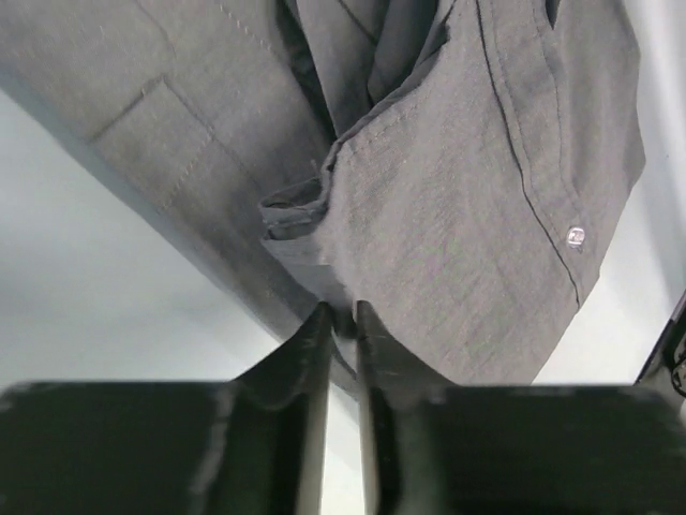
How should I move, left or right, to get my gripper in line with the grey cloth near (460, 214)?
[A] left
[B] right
B
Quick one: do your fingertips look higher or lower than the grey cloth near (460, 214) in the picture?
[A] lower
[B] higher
A
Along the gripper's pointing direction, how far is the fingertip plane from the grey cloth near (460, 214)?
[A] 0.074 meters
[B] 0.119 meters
A
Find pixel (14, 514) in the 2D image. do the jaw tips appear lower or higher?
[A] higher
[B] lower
A
